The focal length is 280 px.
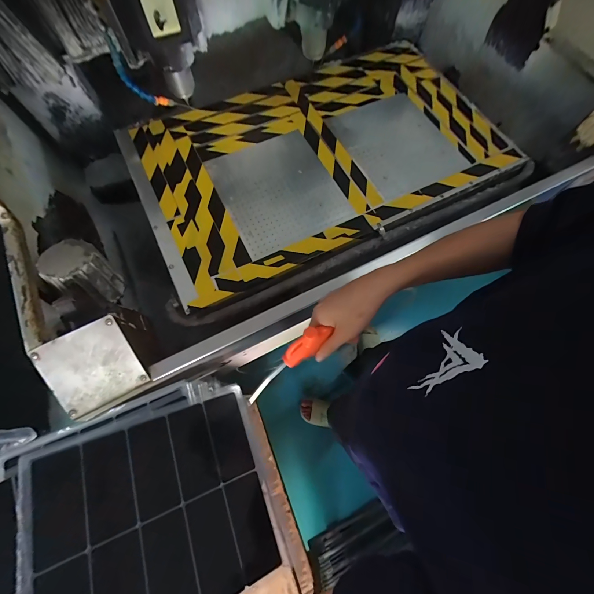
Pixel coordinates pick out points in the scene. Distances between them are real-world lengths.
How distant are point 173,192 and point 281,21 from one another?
0.54 m

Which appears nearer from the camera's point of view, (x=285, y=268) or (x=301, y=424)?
(x=285, y=268)

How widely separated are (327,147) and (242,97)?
0.31m

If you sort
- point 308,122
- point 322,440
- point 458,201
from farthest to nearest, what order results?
1. point 322,440
2. point 308,122
3. point 458,201

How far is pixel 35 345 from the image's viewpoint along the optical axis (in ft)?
1.44

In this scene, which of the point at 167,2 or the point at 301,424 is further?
the point at 301,424

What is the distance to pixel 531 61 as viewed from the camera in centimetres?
77.1

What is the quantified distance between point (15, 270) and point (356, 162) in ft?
2.57

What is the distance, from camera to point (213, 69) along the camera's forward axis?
875mm

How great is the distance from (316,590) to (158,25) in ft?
4.99

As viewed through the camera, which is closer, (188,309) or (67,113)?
(188,309)

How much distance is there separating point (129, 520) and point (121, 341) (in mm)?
264

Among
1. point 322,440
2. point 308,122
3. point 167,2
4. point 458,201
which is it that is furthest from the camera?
point 322,440

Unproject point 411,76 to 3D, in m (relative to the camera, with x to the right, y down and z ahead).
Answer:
(0.376, -0.722, 0.906)

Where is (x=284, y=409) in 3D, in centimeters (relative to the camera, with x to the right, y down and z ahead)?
(-6.1, 53.7, 132.4)

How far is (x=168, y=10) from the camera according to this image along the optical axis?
0.51 meters

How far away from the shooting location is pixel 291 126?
81.9 centimetres

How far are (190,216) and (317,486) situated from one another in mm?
1227

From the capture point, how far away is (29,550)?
14.11 inches

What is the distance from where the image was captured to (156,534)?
1.324 feet

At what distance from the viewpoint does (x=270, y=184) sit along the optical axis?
28.55 inches

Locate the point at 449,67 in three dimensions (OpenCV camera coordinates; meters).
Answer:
(0.533, -0.803, 0.967)

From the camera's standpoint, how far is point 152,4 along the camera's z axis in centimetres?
49.4
